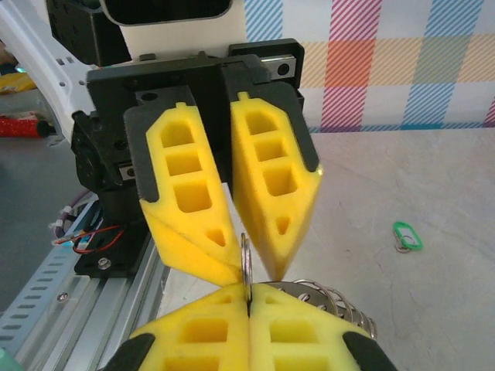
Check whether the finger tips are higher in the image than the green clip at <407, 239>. no
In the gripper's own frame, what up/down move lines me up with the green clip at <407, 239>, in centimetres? 13.9 centimetres down
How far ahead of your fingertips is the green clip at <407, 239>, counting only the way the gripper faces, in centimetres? roughly 22.1 centimetres
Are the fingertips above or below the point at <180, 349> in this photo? above
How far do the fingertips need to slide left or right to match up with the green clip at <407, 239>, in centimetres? 18.8 centimetres right
